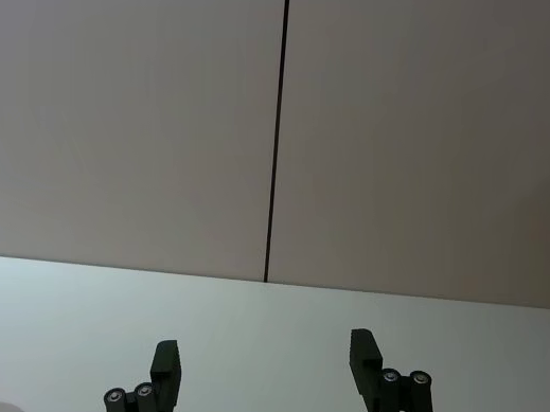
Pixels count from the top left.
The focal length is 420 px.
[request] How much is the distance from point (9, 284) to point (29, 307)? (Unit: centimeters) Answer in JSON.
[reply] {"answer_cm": 5.8}
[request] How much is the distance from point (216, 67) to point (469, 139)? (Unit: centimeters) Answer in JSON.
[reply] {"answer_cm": 29.8}
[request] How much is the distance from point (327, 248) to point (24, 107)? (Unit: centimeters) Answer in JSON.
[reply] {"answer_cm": 41.3}
